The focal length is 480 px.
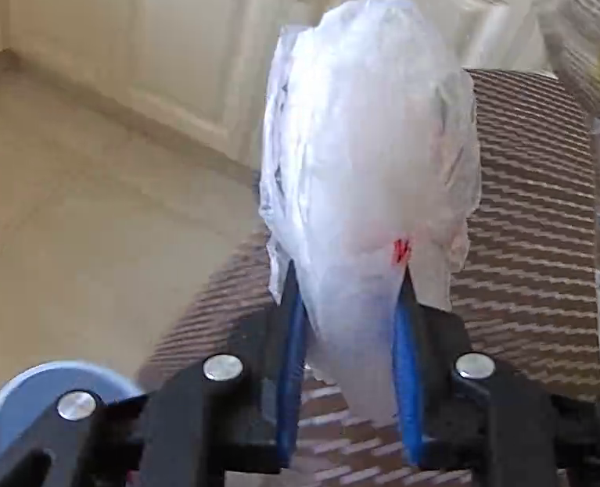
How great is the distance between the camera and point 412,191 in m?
0.104

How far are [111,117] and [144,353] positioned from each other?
2.182 ft

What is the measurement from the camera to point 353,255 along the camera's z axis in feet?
0.331

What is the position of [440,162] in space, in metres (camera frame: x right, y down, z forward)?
(0.033, -0.018, 0.107)

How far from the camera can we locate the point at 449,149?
0.108 meters

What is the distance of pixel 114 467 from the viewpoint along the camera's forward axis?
0.228ft

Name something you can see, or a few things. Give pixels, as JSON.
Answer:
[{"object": "round blue-rimmed bin", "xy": [43, 394]}]

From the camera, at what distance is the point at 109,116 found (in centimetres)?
120.2

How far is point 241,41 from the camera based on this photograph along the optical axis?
0.877 m

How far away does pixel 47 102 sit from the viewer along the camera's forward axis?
3.862 ft

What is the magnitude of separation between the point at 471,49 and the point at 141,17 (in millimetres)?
684

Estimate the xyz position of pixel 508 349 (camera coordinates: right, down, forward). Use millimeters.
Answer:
(96, 54, 210)

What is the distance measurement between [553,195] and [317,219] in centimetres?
26.2

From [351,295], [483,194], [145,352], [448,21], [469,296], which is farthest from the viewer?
[145,352]

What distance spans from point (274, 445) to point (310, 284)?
4.1 centimetres

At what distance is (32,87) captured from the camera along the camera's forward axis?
1.191 m

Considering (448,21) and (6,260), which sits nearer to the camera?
(448,21)

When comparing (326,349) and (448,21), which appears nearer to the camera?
(326,349)
